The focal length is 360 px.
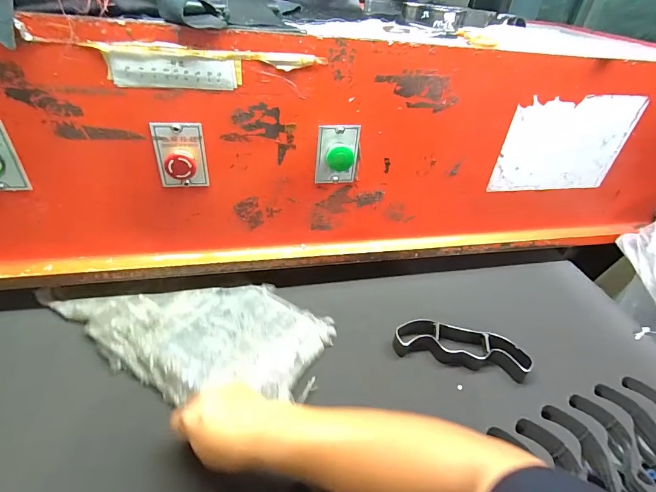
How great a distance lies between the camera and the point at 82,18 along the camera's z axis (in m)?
0.361

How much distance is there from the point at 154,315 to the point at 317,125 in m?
0.372

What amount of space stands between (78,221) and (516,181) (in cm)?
69.3

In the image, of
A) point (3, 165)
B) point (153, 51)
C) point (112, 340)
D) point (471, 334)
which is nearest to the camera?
point (153, 51)

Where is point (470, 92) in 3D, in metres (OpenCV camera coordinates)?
(0.203, -0.218, 0.488)

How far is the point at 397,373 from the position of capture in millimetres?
526

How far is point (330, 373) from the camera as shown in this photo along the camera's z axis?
520 millimetres

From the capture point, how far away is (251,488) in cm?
40.1

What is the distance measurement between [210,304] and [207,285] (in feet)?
0.167

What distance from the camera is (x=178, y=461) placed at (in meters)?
0.415

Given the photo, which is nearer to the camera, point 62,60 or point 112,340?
point 62,60

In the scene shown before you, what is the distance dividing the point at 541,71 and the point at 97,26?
1.829 feet

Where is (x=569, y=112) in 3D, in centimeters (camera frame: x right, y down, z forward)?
(38.0, -21.1, 53.9)

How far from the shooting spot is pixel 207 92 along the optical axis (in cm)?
42.5

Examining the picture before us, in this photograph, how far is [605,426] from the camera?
1.674 ft

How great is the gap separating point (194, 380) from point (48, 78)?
39.2 cm

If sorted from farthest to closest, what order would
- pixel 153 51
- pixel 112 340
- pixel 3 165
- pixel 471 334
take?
pixel 471 334, pixel 112 340, pixel 3 165, pixel 153 51

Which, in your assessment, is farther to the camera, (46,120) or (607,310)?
(607,310)

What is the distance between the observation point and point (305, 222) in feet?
1.911

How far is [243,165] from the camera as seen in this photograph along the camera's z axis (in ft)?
1.630

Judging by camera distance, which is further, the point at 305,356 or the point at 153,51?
the point at 305,356

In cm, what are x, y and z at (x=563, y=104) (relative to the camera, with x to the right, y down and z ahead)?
(36.3, -21.8, 52.6)

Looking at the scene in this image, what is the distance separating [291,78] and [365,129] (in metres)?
0.124
